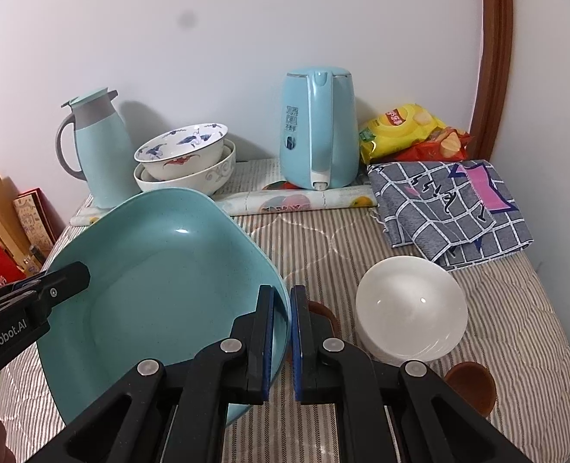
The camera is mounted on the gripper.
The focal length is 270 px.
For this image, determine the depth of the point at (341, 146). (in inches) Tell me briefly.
Roughly 16.0 inches from the viewpoint.
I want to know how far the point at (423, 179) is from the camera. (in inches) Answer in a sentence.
The camera is 14.6 inches from the point at (423, 179).
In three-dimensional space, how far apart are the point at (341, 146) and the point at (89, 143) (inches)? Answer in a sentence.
My estimate is 18.1 inches.
